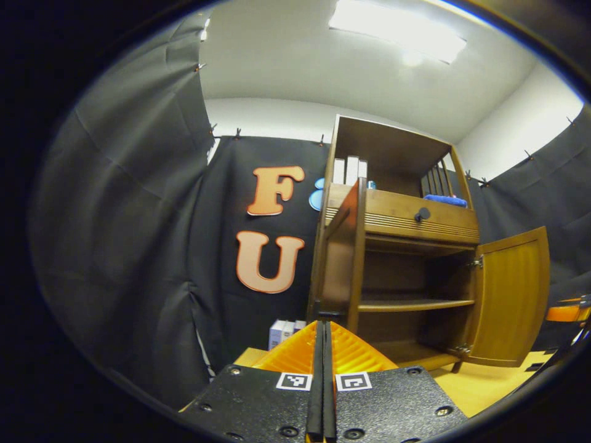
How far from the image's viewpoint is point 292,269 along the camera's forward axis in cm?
87.6

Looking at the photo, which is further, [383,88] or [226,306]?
[383,88]

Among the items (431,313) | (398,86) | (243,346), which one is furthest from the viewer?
(398,86)

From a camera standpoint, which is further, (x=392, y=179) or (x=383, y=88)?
(x=383, y=88)

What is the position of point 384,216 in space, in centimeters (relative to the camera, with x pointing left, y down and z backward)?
(-24.4, -1.5, -50.2)

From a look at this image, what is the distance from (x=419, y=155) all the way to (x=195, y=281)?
4.286 feet

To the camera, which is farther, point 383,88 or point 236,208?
point 383,88

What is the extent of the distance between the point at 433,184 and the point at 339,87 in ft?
5.843

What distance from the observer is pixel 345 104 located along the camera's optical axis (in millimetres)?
1938

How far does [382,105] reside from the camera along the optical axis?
1.790 m

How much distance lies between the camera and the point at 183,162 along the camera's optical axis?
0.811 m

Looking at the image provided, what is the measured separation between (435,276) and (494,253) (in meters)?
0.362

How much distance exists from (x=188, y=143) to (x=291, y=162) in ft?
1.901

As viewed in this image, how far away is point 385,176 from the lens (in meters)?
0.973

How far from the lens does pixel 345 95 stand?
1.802 meters

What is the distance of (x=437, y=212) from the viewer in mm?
499

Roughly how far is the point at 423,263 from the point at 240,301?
915mm

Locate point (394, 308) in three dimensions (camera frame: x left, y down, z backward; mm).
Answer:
(-244, 256, -411)

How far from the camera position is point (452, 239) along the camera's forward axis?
46.1 cm

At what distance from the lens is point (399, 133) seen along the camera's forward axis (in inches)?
29.19

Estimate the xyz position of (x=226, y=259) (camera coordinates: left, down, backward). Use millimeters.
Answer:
(342, 207, -903)

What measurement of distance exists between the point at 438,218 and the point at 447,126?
2317mm

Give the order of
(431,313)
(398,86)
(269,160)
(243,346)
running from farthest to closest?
(398,86)
(269,160)
(243,346)
(431,313)
